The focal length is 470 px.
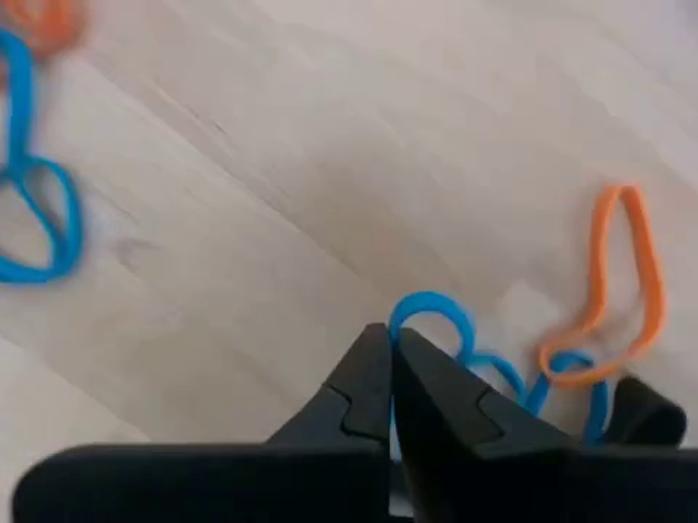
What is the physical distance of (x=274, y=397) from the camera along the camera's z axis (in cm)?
16.8

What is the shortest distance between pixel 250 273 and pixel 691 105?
6.20 inches

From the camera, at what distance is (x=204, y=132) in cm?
15.4

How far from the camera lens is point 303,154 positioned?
15.6 cm

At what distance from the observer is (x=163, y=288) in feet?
0.530

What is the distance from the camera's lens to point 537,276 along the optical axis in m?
0.162

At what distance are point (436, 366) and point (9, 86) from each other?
158 mm

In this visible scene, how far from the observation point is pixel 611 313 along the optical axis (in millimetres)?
164

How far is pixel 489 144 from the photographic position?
156mm

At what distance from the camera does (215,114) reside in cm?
15.4

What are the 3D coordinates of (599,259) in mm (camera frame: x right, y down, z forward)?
(85, -1, 159)

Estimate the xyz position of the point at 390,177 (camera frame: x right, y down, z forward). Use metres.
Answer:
(0.014, -0.028, 0.157)

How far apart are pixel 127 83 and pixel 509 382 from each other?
164 mm

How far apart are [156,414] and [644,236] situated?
18.0cm
